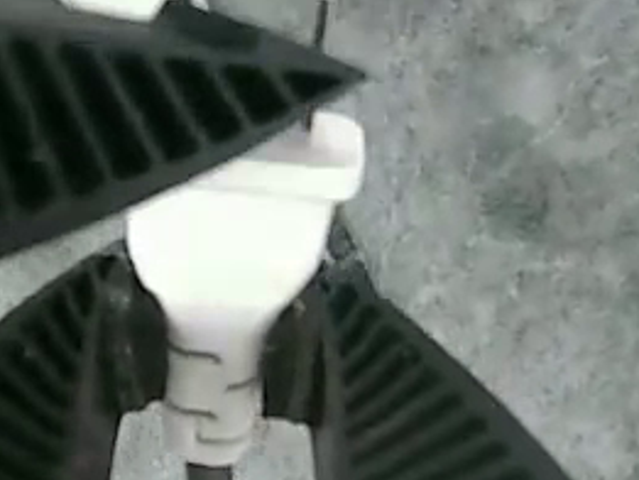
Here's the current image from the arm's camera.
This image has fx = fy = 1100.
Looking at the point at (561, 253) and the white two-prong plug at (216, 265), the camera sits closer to the white two-prong plug at (216, 265).
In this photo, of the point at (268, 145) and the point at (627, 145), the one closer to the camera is the point at (268, 145).
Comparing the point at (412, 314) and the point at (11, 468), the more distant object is the point at (412, 314).
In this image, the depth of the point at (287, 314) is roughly 126 millimeters.
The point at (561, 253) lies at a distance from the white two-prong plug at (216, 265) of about 128 millimeters.
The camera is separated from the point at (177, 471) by 244 millimeters.
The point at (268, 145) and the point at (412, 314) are 123 millimeters apart.
